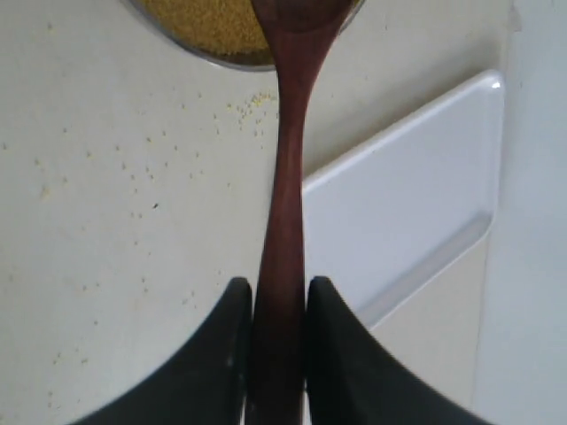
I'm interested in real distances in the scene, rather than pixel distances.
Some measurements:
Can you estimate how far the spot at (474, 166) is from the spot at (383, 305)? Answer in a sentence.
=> The direct distance between the spot at (383, 305) and the spot at (474, 166) works out to 167 millimetres.
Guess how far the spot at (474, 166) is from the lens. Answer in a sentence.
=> As far as I can tell, the spot at (474, 166) is 442 millimetres from the camera.
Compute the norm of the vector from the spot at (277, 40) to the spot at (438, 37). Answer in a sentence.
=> Taking depth into account, the spot at (277, 40) and the spot at (438, 37) are 274 millimetres apart.
